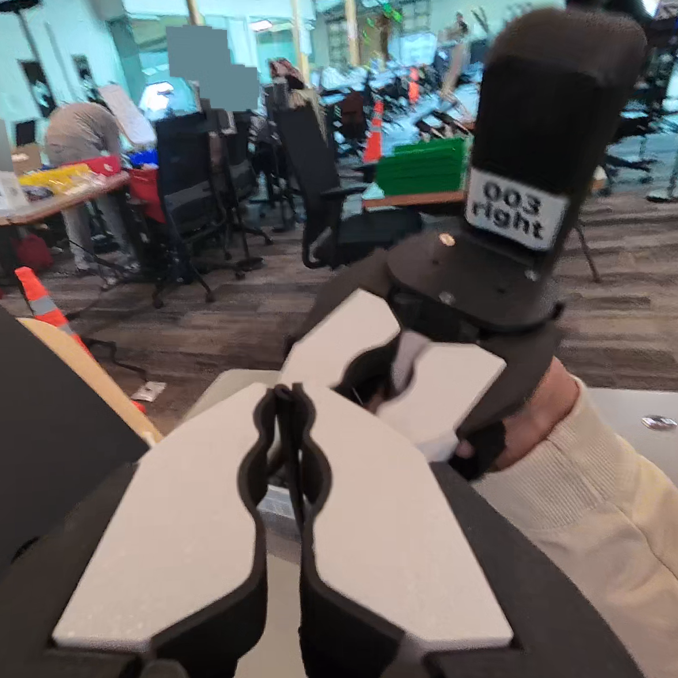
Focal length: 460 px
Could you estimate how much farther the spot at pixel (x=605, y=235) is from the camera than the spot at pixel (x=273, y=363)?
0.96m
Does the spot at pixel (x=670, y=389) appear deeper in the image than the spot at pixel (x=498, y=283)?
yes
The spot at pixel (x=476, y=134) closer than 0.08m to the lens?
no
